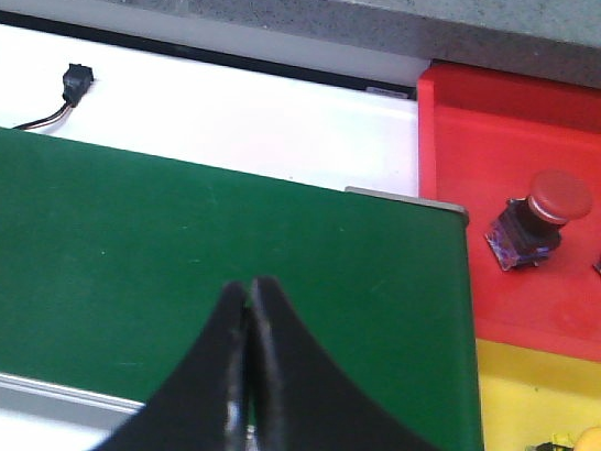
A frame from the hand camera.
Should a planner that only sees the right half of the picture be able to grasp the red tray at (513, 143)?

yes

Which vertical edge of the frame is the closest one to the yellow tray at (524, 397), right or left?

right

